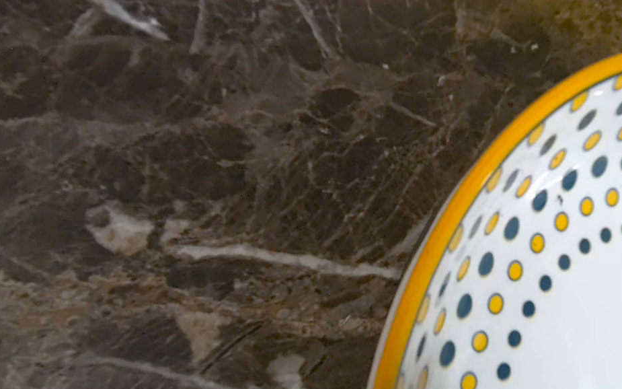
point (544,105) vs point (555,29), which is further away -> point (555,29)
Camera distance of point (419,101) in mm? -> about 156mm
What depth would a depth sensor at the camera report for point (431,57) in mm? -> about 157mm
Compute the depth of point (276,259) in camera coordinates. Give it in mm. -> about 151mm
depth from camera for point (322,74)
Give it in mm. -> about 155mm
